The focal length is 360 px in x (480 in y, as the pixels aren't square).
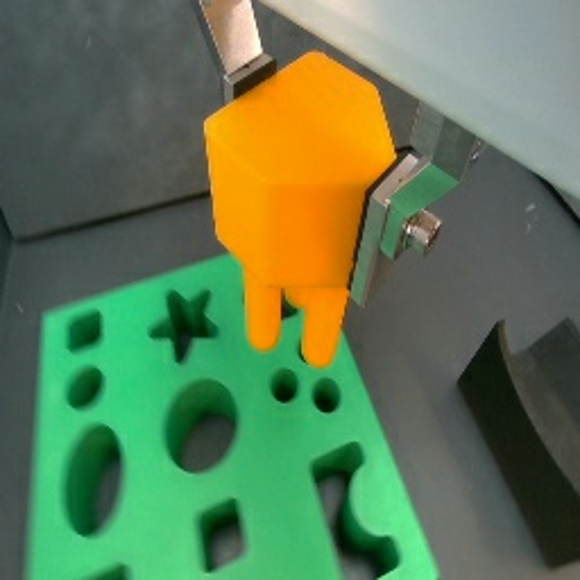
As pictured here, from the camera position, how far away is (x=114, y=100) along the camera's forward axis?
1.266ft

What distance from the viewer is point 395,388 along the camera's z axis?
0.319 metres

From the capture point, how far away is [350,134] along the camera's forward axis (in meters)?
0.121

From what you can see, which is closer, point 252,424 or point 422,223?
point 422,223

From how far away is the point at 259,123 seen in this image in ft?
0.404

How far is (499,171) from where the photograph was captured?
46.6cm

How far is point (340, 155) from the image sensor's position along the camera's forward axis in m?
0.116

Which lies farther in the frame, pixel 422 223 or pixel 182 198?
pixel 182 198

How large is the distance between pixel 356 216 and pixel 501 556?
0.257 m

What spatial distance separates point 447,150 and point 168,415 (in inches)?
8.92

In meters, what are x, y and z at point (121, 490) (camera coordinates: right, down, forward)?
(-0.124, 0.114, 0.269)

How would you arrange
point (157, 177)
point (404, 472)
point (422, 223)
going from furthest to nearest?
point (157, 177) > point (404, 472) > point (422, 223)

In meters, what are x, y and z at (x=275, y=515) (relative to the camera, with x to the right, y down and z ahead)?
(-0.005, 0.106, 0.223)

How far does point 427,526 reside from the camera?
267 mm

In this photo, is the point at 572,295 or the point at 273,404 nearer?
the point at 273,404

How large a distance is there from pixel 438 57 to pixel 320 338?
0.383 feet

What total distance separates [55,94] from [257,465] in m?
0.358

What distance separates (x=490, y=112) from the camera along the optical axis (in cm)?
6.5

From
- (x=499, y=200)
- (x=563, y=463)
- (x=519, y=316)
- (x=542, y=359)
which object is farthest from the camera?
(x=499, y=200)

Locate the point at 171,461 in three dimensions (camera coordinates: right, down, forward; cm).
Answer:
(-7.5, 8.5, 23.7)

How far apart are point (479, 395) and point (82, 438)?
308mm

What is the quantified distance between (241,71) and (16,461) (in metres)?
0.298

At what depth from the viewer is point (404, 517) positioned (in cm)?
22.4
